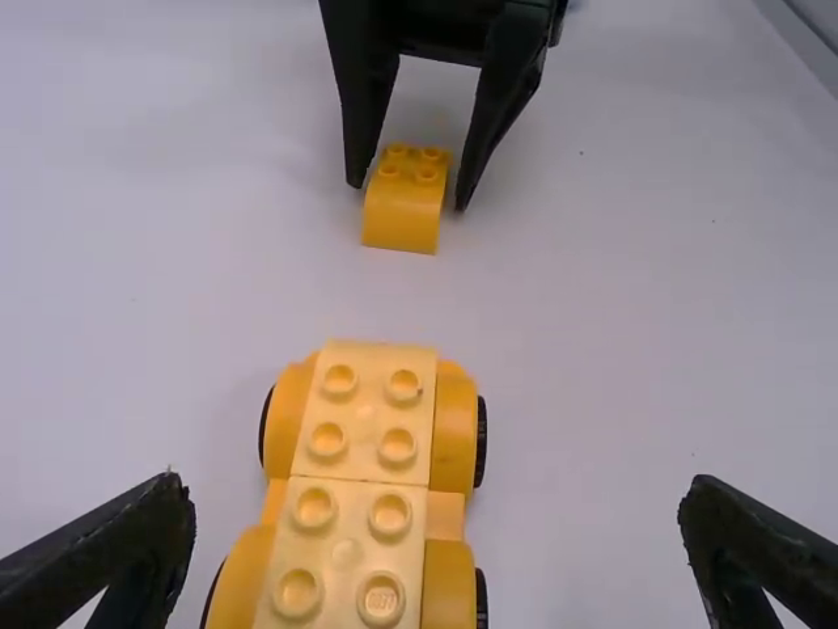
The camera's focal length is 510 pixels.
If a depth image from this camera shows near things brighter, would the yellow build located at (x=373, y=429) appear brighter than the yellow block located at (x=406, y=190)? Yes
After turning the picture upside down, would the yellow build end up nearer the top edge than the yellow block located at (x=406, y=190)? Yes
